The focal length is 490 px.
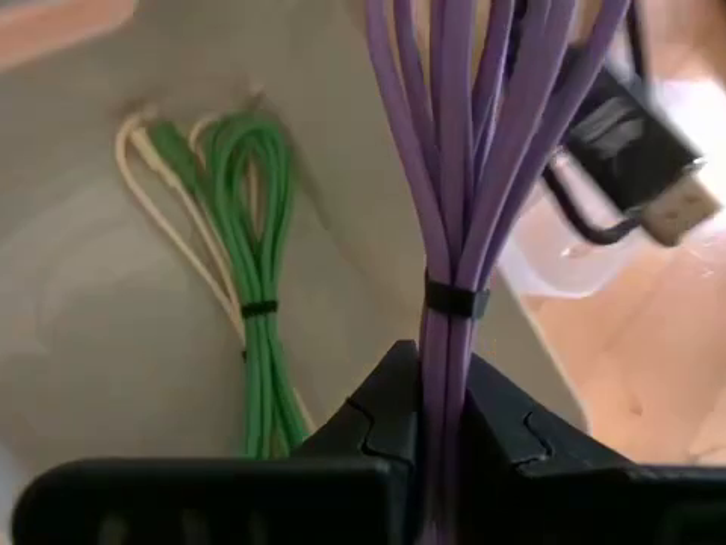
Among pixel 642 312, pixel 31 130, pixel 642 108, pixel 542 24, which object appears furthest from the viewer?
pixel 642 312

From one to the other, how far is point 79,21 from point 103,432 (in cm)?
12.6

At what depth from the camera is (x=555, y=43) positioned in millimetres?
70

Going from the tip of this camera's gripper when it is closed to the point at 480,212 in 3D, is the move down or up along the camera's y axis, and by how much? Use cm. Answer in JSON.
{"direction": "up", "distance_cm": 2.9}

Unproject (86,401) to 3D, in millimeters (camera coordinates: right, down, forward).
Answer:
(-92, 43, 166)

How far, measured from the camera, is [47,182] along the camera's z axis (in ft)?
0.554

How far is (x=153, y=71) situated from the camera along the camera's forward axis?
166 millimetres

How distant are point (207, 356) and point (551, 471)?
15.1 cm

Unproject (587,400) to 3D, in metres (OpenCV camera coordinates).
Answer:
(0.123, 0.070, 0.262)

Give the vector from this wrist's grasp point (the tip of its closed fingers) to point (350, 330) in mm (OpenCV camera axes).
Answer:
(-19, 4, 97)

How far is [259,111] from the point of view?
0.633ft

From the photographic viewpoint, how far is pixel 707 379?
30.8 cm

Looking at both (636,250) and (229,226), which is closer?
(229,226)

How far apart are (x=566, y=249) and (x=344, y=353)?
0.143 m

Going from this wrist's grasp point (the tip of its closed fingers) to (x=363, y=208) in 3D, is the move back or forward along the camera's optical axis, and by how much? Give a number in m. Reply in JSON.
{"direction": "forward", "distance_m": 0.073}

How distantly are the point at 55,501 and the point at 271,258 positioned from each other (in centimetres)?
15.2

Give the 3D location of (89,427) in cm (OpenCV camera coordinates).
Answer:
(-9.1, 5.2, 16.6)

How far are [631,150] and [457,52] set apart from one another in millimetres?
51

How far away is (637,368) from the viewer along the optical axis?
0.282 metres

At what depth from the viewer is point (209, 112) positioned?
0.617ft

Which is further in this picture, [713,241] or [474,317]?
[713,241]

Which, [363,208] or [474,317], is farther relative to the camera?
[363,208]

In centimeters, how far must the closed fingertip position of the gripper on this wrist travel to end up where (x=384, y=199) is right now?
7.7

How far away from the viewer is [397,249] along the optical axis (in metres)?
0.183

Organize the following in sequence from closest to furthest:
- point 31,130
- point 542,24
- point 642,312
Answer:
point 542,24
point 31,130
point 642,312

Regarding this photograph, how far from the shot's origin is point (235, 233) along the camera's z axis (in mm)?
183

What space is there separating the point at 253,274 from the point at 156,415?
0.196 feet
